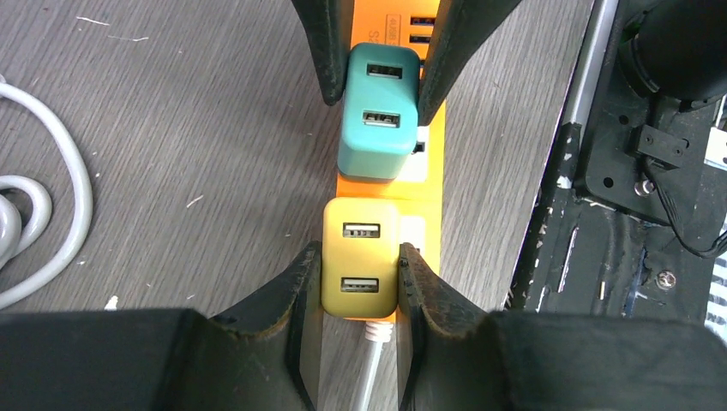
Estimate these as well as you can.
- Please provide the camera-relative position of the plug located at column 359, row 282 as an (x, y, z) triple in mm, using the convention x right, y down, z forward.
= (-1, 24, 121)
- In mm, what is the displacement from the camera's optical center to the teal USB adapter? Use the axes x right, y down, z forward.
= (5, -21, 123)
